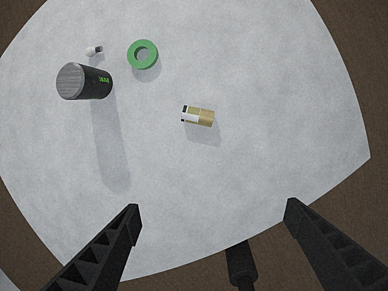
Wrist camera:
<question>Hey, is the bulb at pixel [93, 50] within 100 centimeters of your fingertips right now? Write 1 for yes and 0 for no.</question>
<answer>1</answer>
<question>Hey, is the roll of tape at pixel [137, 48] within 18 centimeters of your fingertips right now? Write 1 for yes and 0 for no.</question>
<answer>0</answer>
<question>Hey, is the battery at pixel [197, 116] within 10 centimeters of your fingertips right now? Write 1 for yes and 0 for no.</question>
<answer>0</answer>
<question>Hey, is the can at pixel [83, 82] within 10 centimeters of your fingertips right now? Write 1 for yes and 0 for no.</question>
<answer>0</answer>
